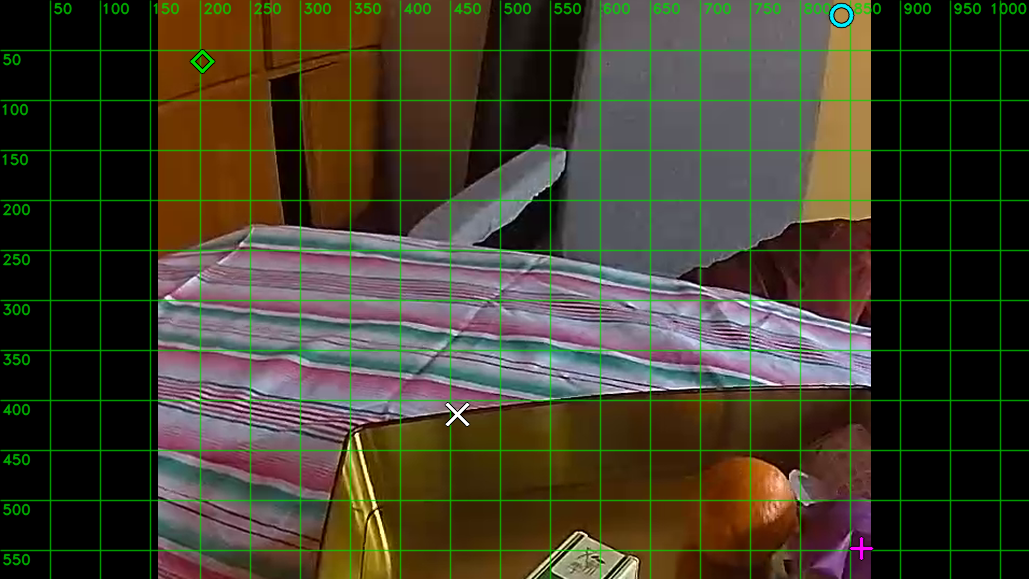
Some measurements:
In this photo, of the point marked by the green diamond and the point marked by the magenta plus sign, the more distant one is the point marked by the green diamond.
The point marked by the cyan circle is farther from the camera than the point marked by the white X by 22.6 inches.
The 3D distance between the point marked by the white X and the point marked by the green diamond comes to 34.8 inches.
